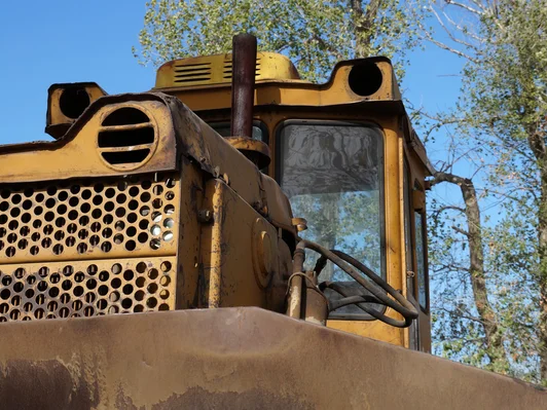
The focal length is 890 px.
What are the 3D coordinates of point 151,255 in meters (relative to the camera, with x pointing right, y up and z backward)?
(-0.30, -0.12, -2.21)

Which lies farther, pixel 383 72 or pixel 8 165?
pixel 383 72

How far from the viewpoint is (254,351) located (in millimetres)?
1908

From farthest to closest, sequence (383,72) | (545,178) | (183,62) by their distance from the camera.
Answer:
(545,178), (183,62), (383,72)

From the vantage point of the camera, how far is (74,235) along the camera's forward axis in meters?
2.30

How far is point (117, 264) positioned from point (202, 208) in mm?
286

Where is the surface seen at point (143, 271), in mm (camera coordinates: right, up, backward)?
(-322, -166, -2212)

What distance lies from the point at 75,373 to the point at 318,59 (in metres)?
14.6

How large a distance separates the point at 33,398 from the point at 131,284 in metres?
0.37

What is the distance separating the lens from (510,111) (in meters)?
14.8

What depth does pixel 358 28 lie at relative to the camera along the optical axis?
16.4 metres

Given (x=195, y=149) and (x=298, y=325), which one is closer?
(x=298, y=325)

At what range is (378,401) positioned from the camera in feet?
6.45

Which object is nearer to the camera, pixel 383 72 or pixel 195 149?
pixel 195 149

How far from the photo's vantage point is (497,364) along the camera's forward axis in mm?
12329

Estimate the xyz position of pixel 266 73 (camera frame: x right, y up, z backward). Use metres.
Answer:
(-0.03, 0.63, -4.29)

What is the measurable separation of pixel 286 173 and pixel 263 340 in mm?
2140

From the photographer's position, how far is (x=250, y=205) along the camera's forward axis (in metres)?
2.76

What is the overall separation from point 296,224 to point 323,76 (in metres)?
13.2

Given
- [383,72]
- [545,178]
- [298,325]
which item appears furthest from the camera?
[545,178]

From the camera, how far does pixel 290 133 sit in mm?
4023

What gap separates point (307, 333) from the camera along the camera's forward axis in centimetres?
193

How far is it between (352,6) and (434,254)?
16.7 feet
